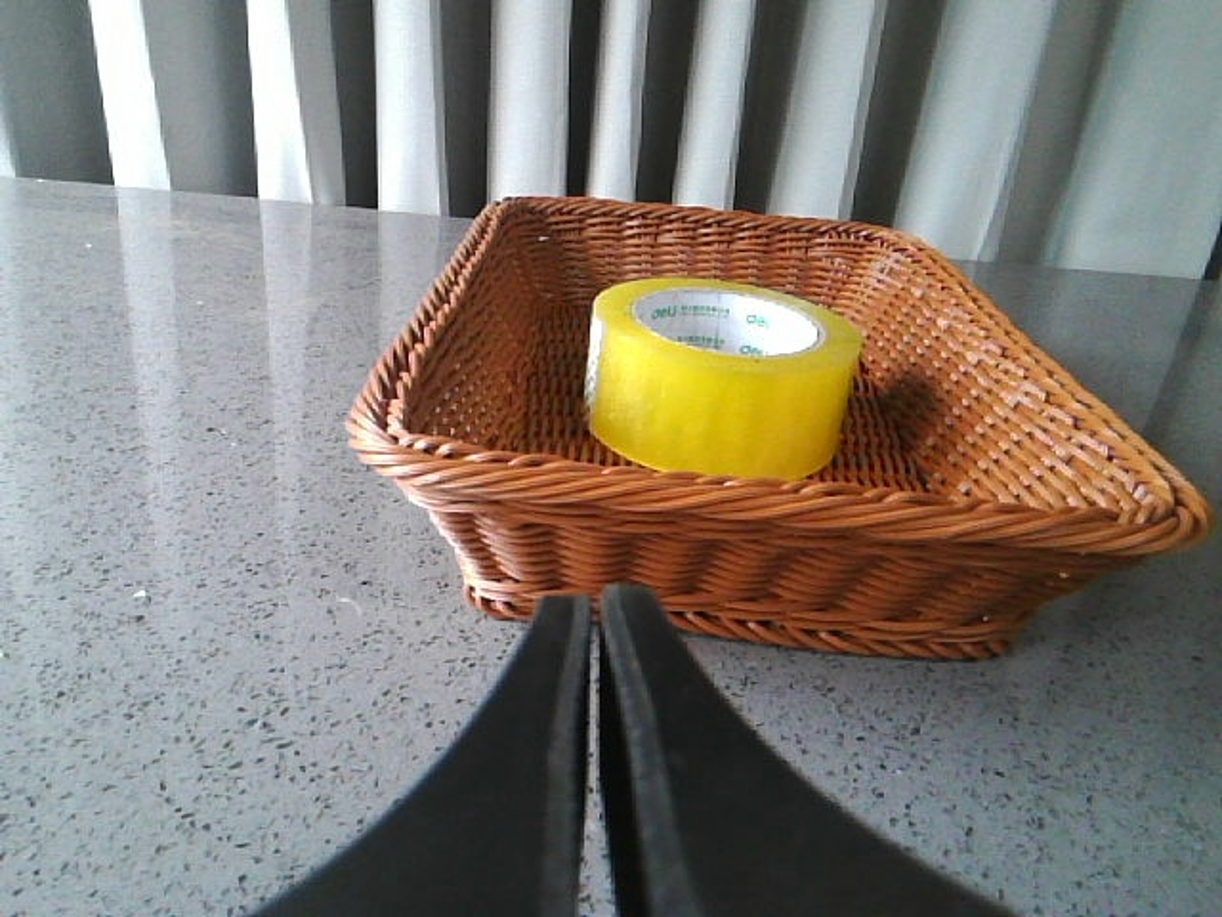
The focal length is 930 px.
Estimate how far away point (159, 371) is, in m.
0.437
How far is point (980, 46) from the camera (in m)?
0.693
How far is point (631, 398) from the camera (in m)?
0.360
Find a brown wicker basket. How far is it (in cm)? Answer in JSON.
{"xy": [951, 543], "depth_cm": 24.3}
